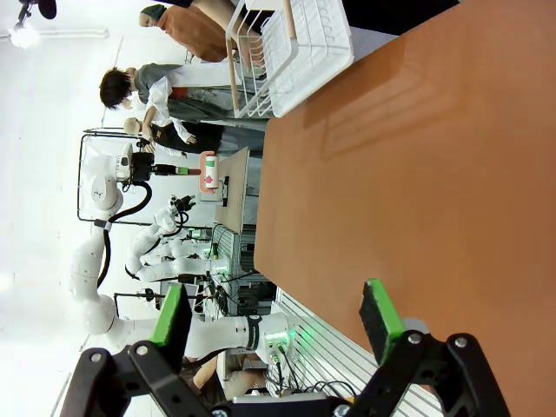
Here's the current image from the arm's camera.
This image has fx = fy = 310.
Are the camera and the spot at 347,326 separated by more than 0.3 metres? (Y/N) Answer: Y
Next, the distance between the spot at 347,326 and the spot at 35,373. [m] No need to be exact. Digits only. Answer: 3.5
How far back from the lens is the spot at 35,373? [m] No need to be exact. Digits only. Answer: 2.3
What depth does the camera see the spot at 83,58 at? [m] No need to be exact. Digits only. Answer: 2.7
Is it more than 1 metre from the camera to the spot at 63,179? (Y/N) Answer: Y
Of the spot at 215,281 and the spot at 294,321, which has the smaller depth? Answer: spot at 294,321
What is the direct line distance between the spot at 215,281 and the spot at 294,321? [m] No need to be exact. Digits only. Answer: 1.5
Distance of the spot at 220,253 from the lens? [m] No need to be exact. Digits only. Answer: 2.6
